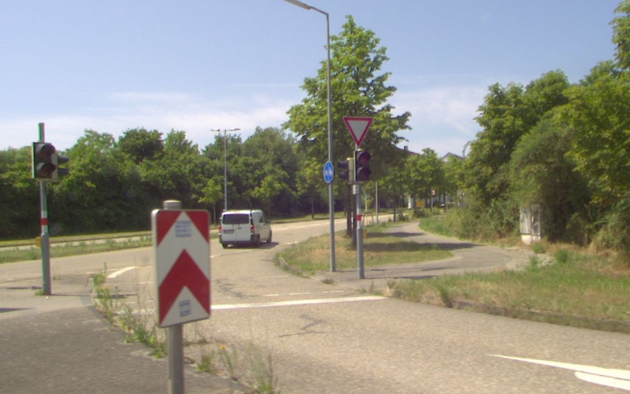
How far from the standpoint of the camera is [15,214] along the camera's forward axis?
53.5m

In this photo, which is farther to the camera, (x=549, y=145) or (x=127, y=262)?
(x=127, y=262)

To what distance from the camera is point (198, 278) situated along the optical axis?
172 inches

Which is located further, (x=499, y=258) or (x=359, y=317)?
(x=499, y=258)

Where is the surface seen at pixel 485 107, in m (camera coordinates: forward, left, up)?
(28.62, -7.98, 4.01)

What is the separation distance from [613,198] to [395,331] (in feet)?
30.9

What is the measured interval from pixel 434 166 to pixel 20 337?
6751cm

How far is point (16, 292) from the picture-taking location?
44.8 ft

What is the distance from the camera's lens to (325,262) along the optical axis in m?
20.6

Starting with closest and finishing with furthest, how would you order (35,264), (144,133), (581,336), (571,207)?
1. (581,336)
2. (571,207)
3. (35,264)
4. (144,133)

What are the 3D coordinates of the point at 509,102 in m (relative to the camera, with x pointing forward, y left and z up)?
(28.08, -8.98, 4.18)

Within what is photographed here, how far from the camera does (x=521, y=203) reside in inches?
1019

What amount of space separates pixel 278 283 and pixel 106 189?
53729mm

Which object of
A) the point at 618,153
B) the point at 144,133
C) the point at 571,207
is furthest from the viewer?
the point at 144,133

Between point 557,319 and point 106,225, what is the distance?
195ft

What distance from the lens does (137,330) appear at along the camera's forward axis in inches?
291

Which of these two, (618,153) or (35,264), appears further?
(35,264)

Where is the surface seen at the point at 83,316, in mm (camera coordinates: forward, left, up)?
(9450, 3530, -1750)

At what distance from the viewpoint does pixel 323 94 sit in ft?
81.6

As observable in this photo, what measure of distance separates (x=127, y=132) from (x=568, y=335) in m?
73.2

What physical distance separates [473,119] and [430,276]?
555 inches

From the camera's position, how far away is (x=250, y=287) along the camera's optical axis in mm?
14470

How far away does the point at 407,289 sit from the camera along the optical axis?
11.9 m
